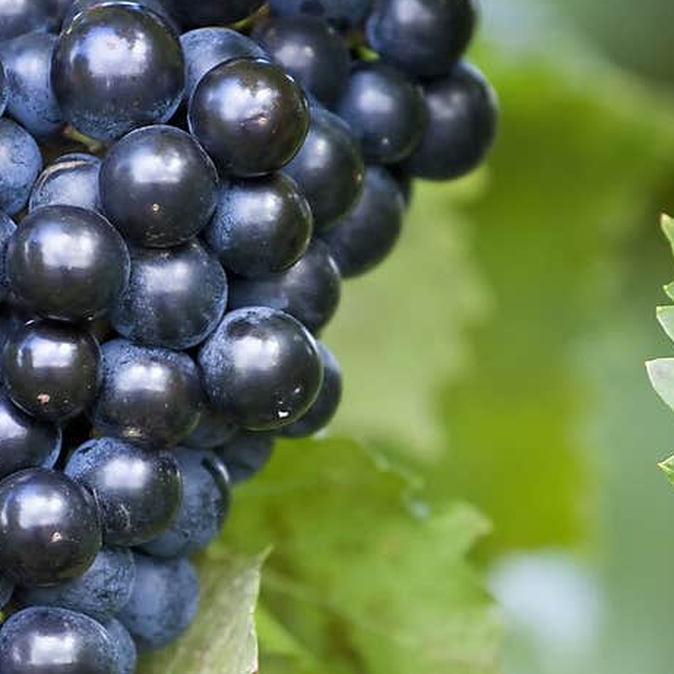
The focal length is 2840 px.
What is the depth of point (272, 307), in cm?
35.4
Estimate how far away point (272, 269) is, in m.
0.348
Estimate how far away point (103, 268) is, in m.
0.333
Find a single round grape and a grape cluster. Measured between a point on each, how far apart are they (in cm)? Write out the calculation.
Single round grape: at (117, 70), depth ≈ 33.8 cm
Grape cluster: at (89, 313), depth ≈ 33.5 cm
Gap across the image ≈ 2.9 cm
Depth gap = 33.8 - 33.5 = 0.3 cm
Straight-line distance = sqrt(gap across the image^2 + depth gap^2) = sqrt(2.9^2 + 0.3^2) = 2.9 cm
